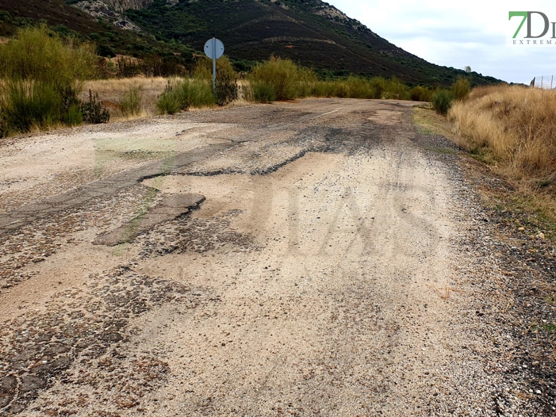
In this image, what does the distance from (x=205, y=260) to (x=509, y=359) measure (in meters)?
1.99

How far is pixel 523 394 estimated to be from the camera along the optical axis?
2005mm

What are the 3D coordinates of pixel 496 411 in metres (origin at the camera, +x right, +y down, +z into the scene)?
(0.97, 0.90, 1.91)

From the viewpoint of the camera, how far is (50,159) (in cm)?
554

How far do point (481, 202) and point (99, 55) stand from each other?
30968 millimetres

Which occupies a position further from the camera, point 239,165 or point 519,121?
point 519,121

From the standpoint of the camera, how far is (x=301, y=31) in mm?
60872

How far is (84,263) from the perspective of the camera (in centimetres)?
293

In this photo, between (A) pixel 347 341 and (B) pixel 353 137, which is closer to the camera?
(A) pixel 347 341

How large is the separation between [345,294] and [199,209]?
1826mm

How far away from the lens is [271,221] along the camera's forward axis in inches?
157

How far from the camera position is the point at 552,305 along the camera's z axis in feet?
9.19

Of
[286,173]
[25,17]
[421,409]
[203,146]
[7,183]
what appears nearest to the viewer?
[421,409]

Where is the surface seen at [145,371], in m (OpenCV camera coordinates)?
(-0.63, 0.77, 2.00)

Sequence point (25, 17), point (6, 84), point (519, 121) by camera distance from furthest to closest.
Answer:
point (25, 17) > point (519, 121) > point (6, 84)

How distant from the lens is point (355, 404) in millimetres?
1903

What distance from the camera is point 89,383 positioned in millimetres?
1890

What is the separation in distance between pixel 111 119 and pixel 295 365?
10043mm

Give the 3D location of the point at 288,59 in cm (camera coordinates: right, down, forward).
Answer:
(45, -680, 1937)

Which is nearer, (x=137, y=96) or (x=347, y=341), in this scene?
(x=347, y=341)

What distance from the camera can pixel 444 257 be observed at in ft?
11.3

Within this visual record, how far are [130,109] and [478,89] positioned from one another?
2149 centimetres

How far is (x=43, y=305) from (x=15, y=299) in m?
0.18
